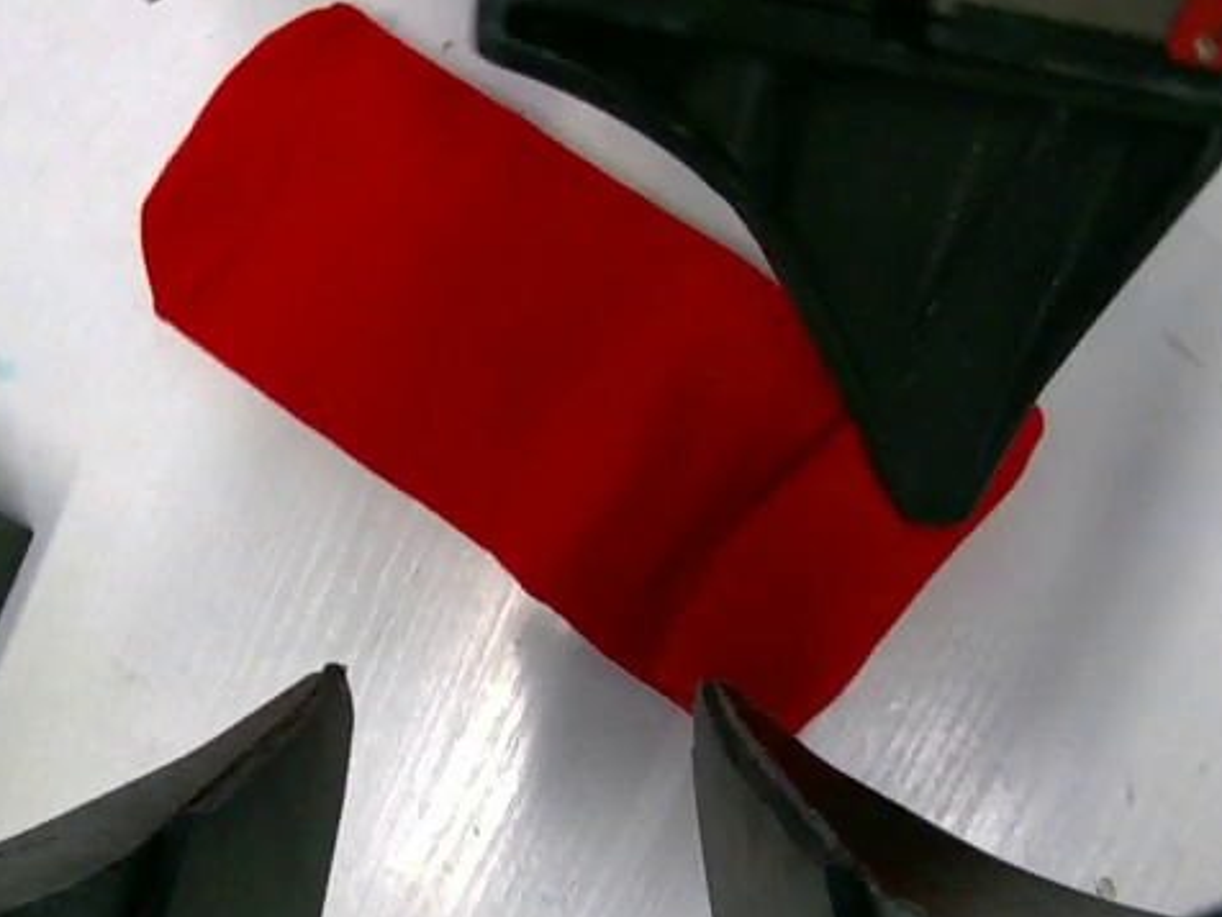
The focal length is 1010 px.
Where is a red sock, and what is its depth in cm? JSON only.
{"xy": [571, 373], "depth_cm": 21.0}
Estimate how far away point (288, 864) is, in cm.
11.7
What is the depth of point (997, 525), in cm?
20.1
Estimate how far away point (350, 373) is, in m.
0.221
